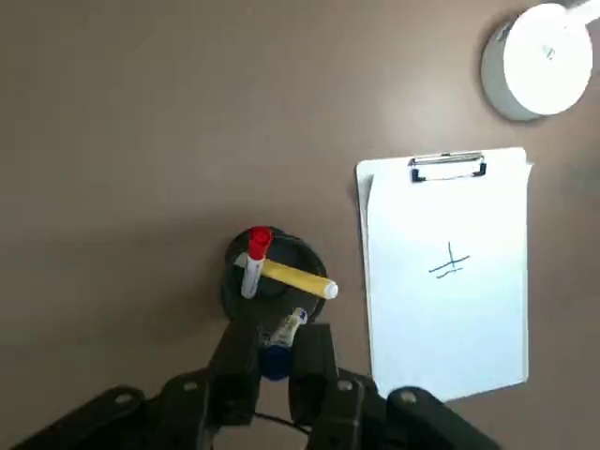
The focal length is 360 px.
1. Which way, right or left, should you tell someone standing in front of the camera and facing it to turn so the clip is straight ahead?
left
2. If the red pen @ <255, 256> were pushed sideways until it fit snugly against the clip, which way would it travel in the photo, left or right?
right
